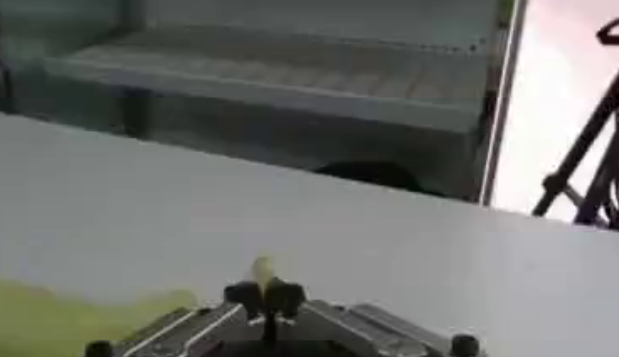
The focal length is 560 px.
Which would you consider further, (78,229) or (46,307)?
(78,229)

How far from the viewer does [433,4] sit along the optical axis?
118.6 centimetres

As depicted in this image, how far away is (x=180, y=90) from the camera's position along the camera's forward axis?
41.77 inches

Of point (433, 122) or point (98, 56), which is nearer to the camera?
point (433, 122)

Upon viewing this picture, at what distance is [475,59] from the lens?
1152 mm

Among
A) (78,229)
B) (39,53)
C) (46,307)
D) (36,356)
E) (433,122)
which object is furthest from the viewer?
(39,53)

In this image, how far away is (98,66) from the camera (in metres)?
1.12

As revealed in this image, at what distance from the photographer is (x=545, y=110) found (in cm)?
124.4

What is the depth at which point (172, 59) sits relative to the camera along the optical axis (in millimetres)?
1150

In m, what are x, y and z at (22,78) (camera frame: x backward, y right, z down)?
(-1.140, -0.619, -0.216)

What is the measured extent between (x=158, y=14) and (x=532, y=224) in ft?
4.01

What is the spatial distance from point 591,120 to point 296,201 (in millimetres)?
845

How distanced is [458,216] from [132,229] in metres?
0.26

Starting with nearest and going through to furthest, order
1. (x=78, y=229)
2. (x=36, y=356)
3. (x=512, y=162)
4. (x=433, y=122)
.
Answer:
(x=36, y=356) < (x=78, y=229) < (x=433, y=122) < (x=512, y=162)

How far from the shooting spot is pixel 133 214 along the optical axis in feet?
1.44

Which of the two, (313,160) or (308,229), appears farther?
(313,160)

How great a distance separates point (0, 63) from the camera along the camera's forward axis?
1.08 meters

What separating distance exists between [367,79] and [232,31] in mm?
489

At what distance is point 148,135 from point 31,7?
0.48 m

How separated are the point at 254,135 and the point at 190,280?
105.0 centimetres

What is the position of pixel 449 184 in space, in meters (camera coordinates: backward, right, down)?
(-1.272, 0.306, 0.013)

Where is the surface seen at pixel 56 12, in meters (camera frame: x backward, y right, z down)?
(-1.187, -0.566, -0.370)

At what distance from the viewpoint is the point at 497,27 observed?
2.418 ft
